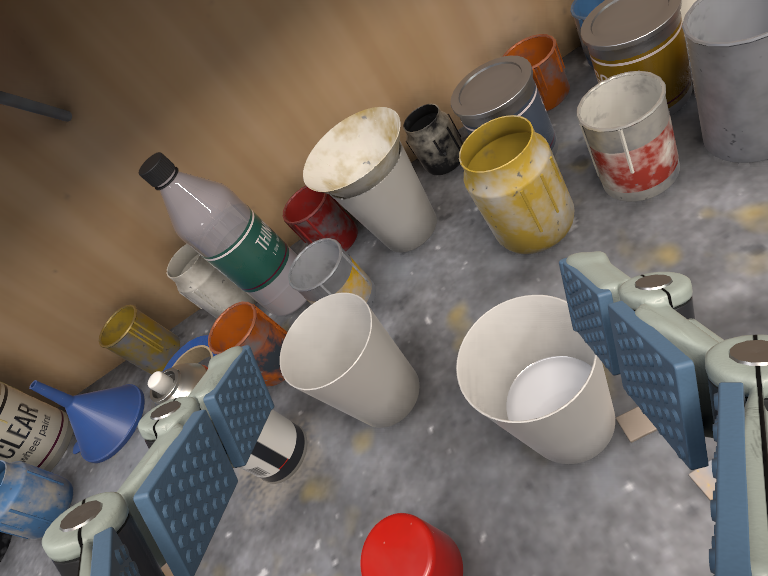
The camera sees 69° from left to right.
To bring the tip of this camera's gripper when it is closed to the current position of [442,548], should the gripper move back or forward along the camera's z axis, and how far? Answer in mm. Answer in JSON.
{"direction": "forward", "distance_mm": 246}

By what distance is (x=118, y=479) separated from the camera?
71.3 cm

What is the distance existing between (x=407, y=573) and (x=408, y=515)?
4.1cm

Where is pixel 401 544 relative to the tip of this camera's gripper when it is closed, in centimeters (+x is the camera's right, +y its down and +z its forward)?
(0.5, 17.1, 24.7)

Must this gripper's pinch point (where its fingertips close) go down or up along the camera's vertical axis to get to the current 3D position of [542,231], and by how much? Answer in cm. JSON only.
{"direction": "up", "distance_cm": 7.5}

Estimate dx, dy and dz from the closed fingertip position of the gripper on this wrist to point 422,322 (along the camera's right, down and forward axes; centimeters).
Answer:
(3.4, 1.7, 43.1)

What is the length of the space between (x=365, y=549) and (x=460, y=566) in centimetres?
7.5

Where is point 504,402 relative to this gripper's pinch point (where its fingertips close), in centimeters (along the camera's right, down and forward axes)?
(8.9, 7.2, 27.9)

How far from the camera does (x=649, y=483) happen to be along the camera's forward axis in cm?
40.2

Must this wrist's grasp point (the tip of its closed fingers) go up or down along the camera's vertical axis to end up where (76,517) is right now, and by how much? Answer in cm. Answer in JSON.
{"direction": "down", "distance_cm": 2.6}

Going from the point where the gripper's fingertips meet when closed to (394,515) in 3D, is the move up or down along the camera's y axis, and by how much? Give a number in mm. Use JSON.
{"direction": "down", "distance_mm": 156}

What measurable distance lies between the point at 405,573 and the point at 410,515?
0.133 feet

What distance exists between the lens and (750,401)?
3.45 inches

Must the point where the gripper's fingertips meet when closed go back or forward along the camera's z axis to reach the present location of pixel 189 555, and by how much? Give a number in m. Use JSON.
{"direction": "back", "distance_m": 0.046}

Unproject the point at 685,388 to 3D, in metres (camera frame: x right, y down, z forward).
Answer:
(0.056, 0.019, 0.103)

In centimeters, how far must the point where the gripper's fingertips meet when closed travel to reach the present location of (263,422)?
5.3

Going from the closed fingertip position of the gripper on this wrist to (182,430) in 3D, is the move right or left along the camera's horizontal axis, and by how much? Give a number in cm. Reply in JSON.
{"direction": "left", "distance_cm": 5.8}

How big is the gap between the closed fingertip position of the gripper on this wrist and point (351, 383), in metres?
0.306

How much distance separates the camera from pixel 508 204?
518 mm

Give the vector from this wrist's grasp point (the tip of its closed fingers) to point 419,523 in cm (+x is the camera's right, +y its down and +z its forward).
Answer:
(1.9, 15.7, 25.0)
